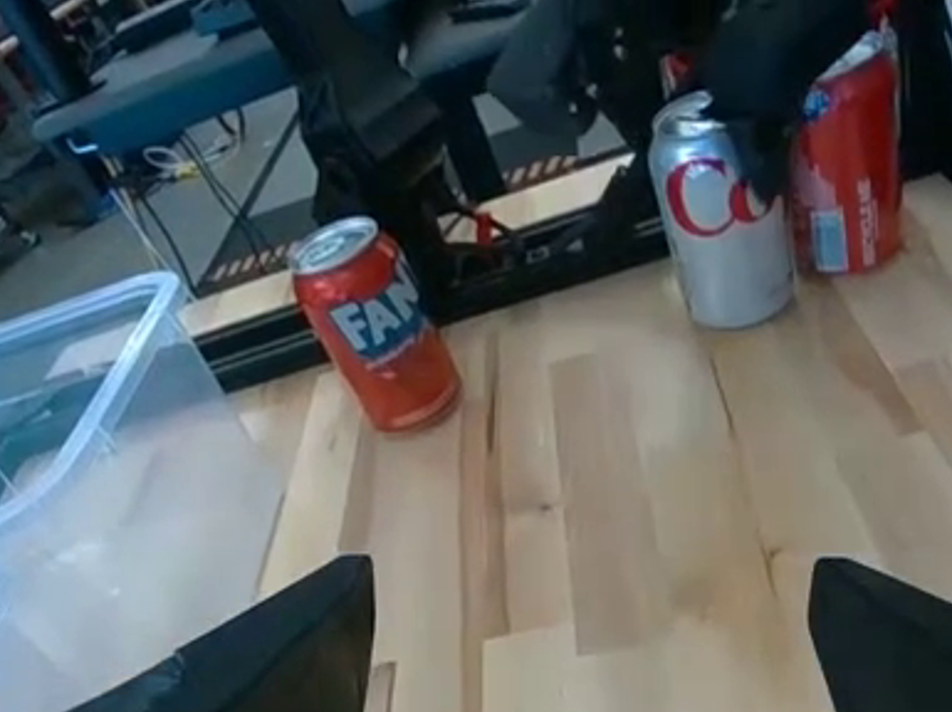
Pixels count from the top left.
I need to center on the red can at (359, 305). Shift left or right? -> left
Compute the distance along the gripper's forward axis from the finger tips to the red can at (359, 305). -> 34 centimeters
